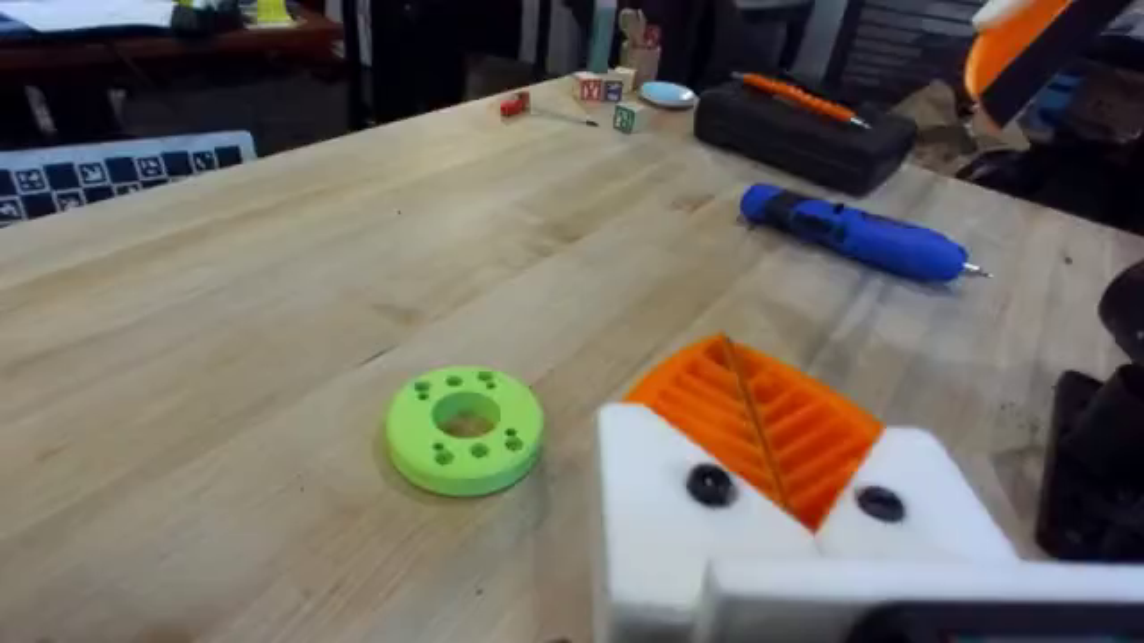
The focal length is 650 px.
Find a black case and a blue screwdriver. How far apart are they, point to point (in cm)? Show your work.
Black case: pixel (807, 133), depth ≈ 74.7 cm
Blue screwdriver: pixel (855, 233), depth ≈ 60.1 cm
Difference across the image ≈ 13.7 cm
Depth difference = 74.7 − 60.1 = 14.6 cm
Distance = √(difference across the image² + depth difference²) = √(13.7² + 14.6²) = 20.0 cm
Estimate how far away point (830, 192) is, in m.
0.76
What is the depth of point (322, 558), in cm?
31.0
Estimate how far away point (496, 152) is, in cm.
73.5
